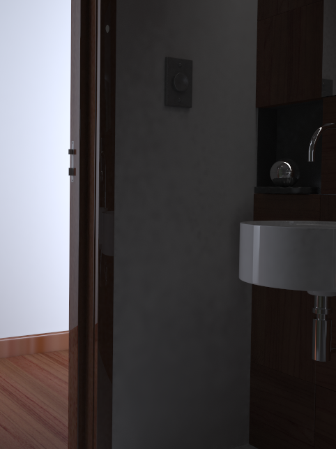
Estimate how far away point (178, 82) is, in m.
2.102
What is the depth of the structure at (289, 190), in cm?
217.8
